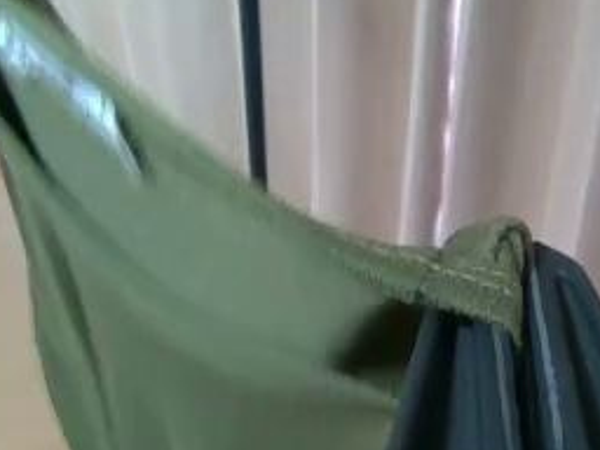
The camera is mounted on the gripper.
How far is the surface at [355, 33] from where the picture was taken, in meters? 1.042
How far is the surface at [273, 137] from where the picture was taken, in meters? 1.270
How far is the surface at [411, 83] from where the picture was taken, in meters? 1.052
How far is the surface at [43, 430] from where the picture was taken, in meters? 1.336
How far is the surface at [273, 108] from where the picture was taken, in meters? 1.239
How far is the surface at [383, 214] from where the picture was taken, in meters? 1.193
